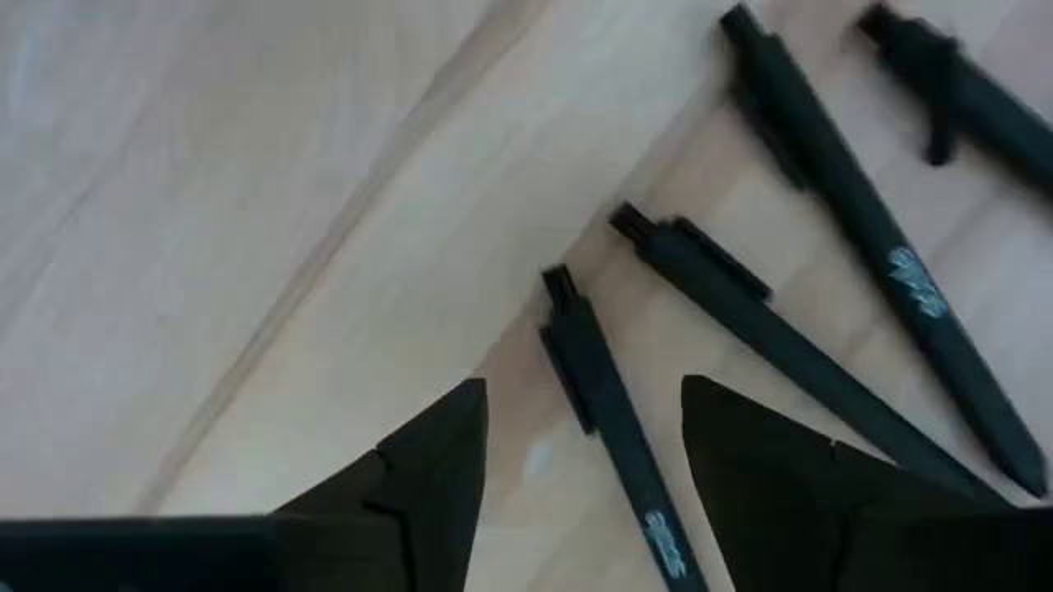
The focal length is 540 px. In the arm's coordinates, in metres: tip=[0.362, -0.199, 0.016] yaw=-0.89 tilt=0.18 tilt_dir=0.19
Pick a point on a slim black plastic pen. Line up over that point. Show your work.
Slim black plastic pen: pixel (612, 411)
Spot straight below the gripper: (569, 372)
Error right in the image: about 0.010 m
Error up in the image: about -0.010 m
Image right, in the arm's axes = (cos(yaw), sin(yaw)) = (cos(-0.89), sin(-0.89)) = (0.629, -0.777)
Image up, in the arm's axes = (-sin(yaw), cos(yaw)) = (0.777, 0.629)
Move = error right * image right + error up * image up = 0.010 * (0.629, -0.777) + (-0.010) * (0.777, 0.629) = (-0.001, -0.014) m
Goal = tip + move = (0.362, -0.199) + (-0.001, -0.014) = (0.361, -0.213) m
Distance to move = sqrt((-0.001)^2 + (-0.014)^2) = 0.014 m
Lined up to begin with (within 0.02 m)? 0.014 < 0.02, so yes
